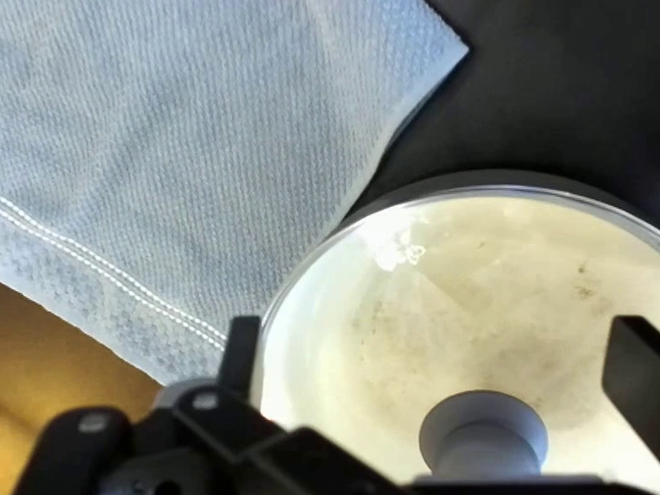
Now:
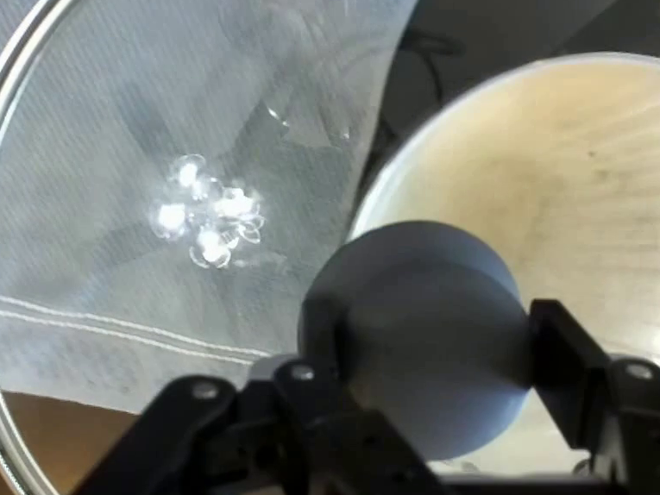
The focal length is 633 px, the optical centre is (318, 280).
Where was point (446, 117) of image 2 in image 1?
[417, 207]
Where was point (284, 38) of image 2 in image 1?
[313, 60]
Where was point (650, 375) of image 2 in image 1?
on the gripper
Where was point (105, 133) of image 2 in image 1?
[126, 90]
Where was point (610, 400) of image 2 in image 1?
on the gripper
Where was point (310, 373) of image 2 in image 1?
on the gripper
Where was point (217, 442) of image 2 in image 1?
on the gripper
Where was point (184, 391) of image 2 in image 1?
on the gripper
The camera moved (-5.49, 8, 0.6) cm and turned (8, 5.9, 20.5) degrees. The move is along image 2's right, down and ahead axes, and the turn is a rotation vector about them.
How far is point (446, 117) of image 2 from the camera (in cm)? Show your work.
Same point in image 1: (417, 207)
Lens distortion: small
With the camera's turn undone = (417, 207) rotated by (-8, -5.9, -20.5) degrees = (336, 276)
Disparity in y = 276 - 117 = 159 px
Pixels from centre = 276 - 280 = -4 px
Depth = (focal length × move down - pixels from centre × move ahead) / disparity = (633 × 8 - (-4) × 0.6) / 159 = (5064 - (-2.4)) / 159 = 5066.4 / 159 = 31.9 cm
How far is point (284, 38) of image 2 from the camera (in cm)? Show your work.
Same point in image 1: (313, 60)
Lens distortion: small
With the camera's turn undone = (313, 60) rotated by (-8, -5.9, -20.5) degrees = (190, 178)
Disparity in y = 178 - 38 = 140 px
Pixels from centre = 178 - 280 = -102 px
Depth = (focal length × move down - pixels from centre × move ahead) / disparity = (633 × 8 - (-102) × 0.6) / 140 = (5064 - (-61.2)) / 140 = 5125.2 / 140 = 36.6 cm
